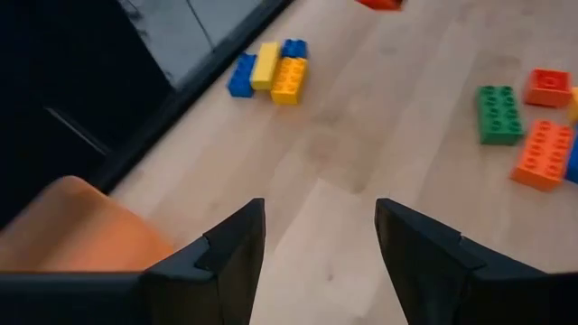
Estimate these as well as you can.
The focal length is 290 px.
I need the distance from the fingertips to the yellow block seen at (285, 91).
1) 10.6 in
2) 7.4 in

1

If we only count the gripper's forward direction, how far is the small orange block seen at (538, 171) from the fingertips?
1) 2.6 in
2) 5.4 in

2

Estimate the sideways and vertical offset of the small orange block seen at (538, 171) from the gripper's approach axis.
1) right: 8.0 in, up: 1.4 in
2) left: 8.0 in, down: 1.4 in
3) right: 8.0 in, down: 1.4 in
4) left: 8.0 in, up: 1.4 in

3

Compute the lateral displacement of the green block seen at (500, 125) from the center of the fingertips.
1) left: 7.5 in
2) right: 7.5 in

2

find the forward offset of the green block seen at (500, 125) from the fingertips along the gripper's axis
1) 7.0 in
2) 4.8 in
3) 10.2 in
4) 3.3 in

1

